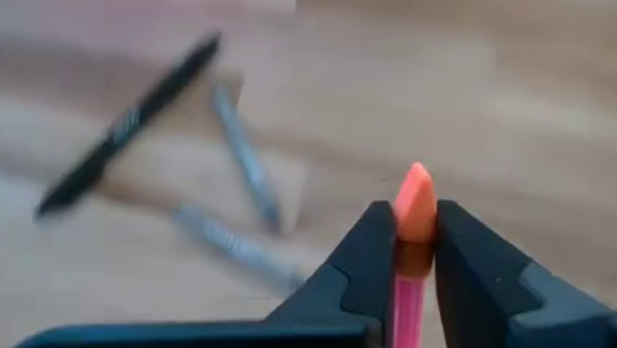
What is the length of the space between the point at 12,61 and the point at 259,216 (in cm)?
19.8

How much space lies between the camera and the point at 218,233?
0.27 m

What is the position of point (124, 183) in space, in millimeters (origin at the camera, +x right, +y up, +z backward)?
(-104, -5, -291)

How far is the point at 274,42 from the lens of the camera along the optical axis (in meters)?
0.28

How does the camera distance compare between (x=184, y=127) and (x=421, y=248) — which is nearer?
(x=421, y=248)

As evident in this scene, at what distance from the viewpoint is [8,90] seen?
32.4cm

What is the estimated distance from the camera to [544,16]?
9.33 inches

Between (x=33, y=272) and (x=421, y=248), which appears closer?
(x=421, y=248)

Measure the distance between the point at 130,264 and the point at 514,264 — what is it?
9.77 inches

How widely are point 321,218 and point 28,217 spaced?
0.18 meters

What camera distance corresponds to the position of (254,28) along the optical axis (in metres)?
0.28

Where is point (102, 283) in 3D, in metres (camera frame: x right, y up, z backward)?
(-0.112, -0.060, -0.284)

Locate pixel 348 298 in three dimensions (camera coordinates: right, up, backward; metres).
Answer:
(0.006, -0.017, -0.066)

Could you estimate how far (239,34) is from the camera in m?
0.29

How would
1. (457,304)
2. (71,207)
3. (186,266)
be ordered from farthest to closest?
1. (71,207)
2. (186,266)
3. (457,304)

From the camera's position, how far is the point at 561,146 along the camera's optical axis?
0.741 feet

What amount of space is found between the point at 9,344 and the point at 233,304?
13.2 cm

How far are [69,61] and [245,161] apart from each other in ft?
0.45

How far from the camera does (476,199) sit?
0.23 m

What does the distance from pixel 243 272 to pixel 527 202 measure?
0.15 metres

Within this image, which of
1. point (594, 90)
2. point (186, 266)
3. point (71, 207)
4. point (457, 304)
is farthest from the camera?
point (71, 207)

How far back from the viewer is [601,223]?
0.708ft

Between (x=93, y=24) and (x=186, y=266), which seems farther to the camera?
(x=93, y=24)
